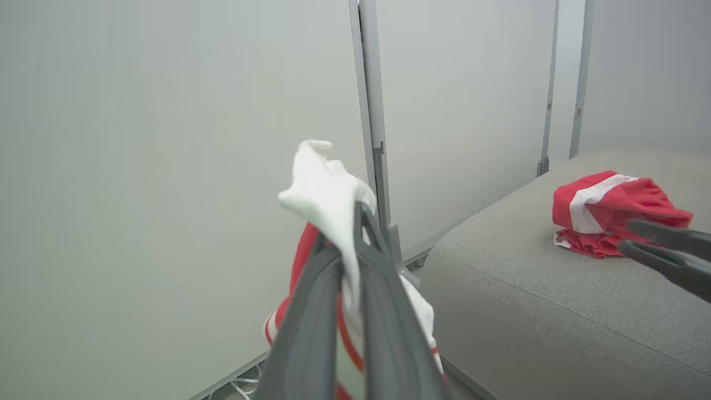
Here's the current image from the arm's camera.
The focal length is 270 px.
what depth is the seat located at <528, 289> at
[m]

0.397

How far does the camera sit from the point at <444, 101> (m)?

0.866

What's the distance to the point at <391, 222> from the camera position (m)?

0.846

From where this photo was taken, how far away is the point at <340, 118> (m)?

0.660

